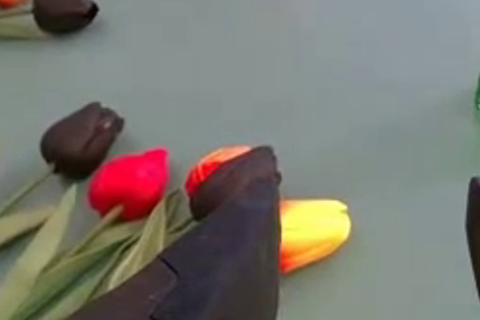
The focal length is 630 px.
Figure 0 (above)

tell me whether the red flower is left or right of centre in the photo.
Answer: left
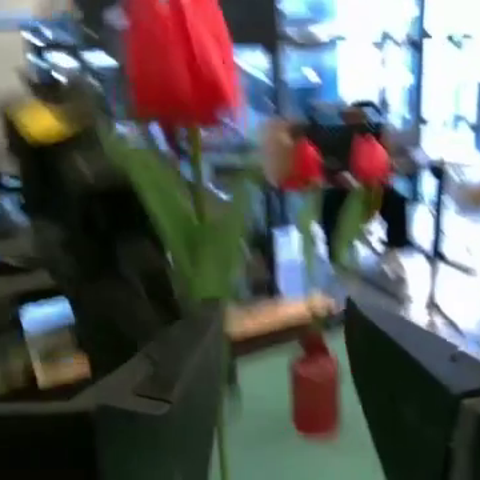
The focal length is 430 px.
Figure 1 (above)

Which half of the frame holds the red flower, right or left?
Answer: right
